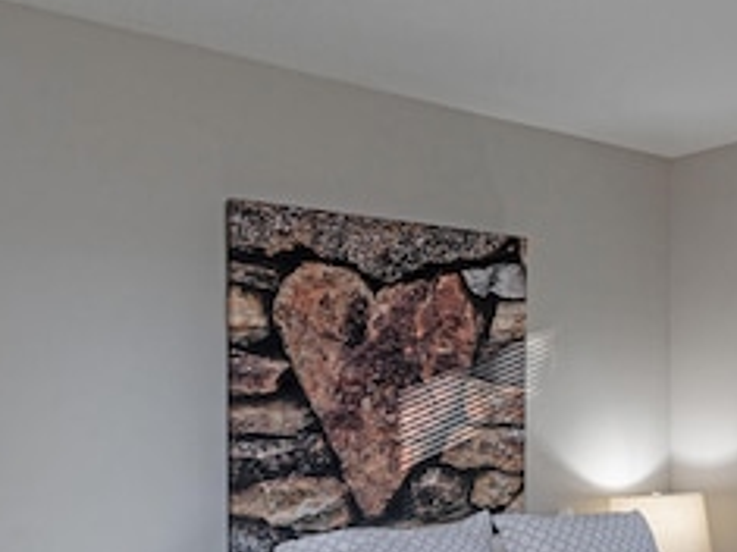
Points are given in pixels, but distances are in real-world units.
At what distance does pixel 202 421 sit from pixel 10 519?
0.53 metres

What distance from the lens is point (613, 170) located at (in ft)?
11.6

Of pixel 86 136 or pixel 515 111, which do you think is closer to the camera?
pixel 86 136

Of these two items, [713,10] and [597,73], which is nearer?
[713,10]

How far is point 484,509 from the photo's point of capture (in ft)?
10.1

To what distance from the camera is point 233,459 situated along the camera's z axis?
8.71ft

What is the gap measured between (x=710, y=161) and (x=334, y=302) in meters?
1.66

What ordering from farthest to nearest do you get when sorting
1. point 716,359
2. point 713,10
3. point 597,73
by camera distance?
point 716,359
point 597,73
point 713,10

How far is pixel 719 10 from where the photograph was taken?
232 cm

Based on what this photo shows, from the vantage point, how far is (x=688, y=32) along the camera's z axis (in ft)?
8.07

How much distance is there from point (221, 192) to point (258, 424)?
66cm

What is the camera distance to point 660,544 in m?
3.04

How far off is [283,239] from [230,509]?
31.3 inches

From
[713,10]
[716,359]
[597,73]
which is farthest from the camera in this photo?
[716,359]

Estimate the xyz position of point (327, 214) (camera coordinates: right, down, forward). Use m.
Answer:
(-0.10, -0.17, 2.90)

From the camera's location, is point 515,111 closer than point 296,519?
No

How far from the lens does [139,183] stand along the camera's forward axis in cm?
265

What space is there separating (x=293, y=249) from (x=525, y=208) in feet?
3.06

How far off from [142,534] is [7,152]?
102 cm

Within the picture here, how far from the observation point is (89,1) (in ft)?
8.27

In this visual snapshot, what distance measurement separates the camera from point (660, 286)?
3.59m

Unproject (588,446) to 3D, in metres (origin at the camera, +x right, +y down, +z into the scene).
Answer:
(0.83, 0.64, 3.32)

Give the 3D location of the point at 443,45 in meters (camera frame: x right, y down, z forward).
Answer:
(0.23, -0.62, 2.66)
